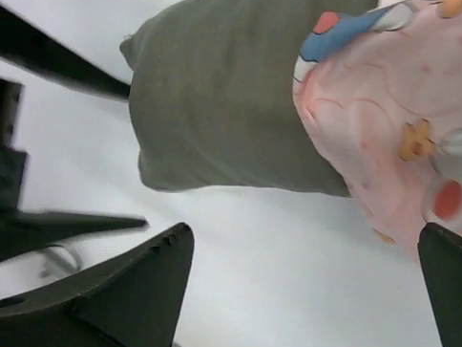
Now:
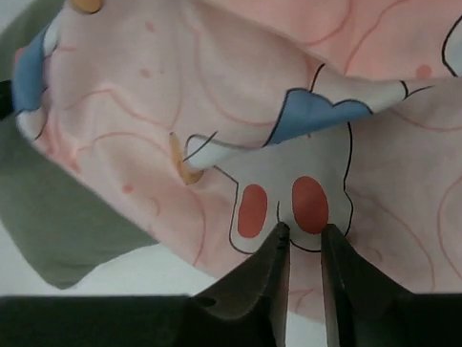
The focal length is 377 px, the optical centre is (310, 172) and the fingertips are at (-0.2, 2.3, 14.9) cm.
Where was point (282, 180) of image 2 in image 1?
out of view
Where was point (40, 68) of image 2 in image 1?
[354, 36]
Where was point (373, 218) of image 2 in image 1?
out of view
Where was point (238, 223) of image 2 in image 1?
[434, 204]
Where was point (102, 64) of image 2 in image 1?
[400, 49]
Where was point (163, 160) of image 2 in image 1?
[391, 135]
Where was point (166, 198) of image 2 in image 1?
[385, 164]
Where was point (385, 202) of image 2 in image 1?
out of view
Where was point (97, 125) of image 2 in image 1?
[361, 89]
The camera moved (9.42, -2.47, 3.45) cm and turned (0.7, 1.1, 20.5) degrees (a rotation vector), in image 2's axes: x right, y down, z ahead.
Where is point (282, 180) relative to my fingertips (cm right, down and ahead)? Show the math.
Same point in image 1: out of view, so can't triangulate
Depth by eye ≈ 15.0 cm
Right of the camera = (x - centre x) × depth / focal length = (282 - 310) × 15.0 / 377 = -1.1 cm
Down from the camera = (y - centre y) × depth / focal length = (180 - 172) × 15.0 / 377 = 0.3 cm
From the fingertips = (right, down, depth) - fingertips = (-1.1, 0.3, 15.0) - (-0.2, 2.3, 14.9) = (-0.9, -2.0, 0.1) cm
If I closed now, would that point be between the fingertips? no
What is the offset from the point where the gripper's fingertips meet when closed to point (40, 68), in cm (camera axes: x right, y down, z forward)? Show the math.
Same point in image 1: (354, 36)
Lens distortion: small
With the camera's turn undone = (354, 36) rotated by (-0.7, -1.1, -20.5) degrees = (297, 36)
Parallax in x = 297 - 40 = 257 px
Pixels from centre = 297 - 310 = -13 px
Depth = (focal length × move right - pixels from centre × move ahead) / parallax = (377 × 9.42 - (-13) × 3.45) / 257 = (3551.34 - (-44.85)) / 257 = 3596.19 / 257 = 14.0 cm
Right of the camera ≈ -10.2 cm
Down from the camera ≈ -3.9 cm
From the fingertips = (right, down, depth) - fingertips = (-10.2, -3.9, 14.0) - (-0.2, 2.3, 14.9) = (-10.0, -6.2, -0.9) cm
If I closed now, would that point be between the fingertips? no
